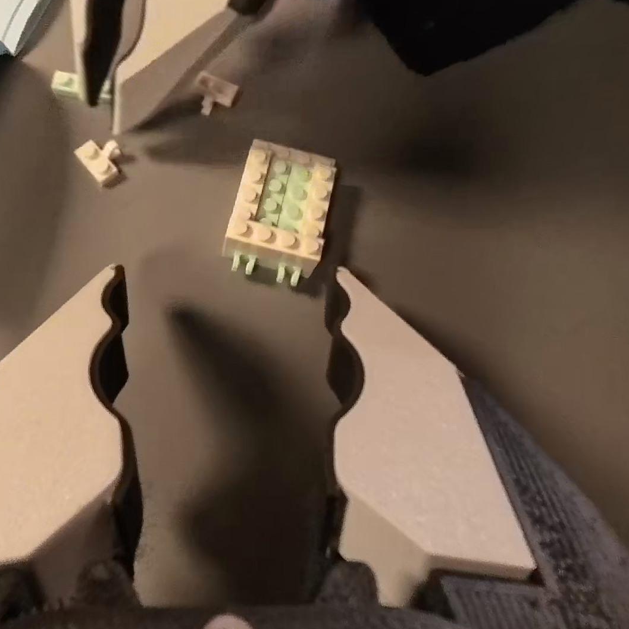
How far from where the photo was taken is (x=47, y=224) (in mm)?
156

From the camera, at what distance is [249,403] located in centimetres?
15.8

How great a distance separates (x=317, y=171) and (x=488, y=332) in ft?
0.277

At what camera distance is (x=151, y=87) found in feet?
0.470

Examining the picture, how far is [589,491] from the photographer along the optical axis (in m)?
0.179

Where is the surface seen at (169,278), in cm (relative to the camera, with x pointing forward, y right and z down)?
(16.2, -5.3, -1.3)

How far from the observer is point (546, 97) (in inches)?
8.73

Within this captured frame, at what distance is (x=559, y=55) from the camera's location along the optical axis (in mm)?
230

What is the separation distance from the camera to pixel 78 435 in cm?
7.3

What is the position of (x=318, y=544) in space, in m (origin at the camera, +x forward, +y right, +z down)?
(0.152, -0.002, 0.072)

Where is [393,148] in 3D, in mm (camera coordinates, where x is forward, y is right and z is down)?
(198, 27, -65)

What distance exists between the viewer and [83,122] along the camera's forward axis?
6.67 inches

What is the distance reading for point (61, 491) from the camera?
2.51 inches
